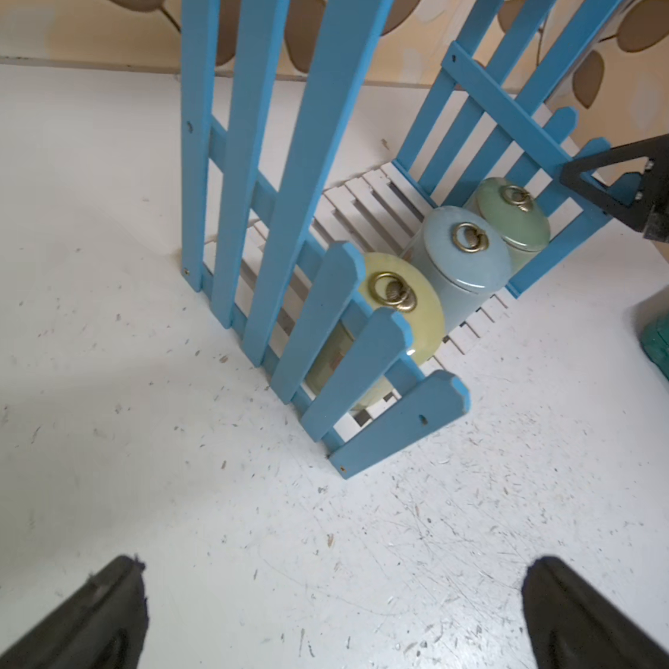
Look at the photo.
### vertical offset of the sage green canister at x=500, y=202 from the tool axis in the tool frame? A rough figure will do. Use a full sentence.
The up/down move of the end effector in its own frame that lines it up with the sage green canister at x=500, y=202 is 0.04 m up.

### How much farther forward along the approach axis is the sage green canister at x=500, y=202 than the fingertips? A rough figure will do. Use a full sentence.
Along where the gripper points, the separation between its tips and the sage green canister at x=500, y=202 is 0.30 m.

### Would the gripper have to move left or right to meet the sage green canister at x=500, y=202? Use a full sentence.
Relative to my fingers, the sage green canister at x=500, y=202 is on my right.

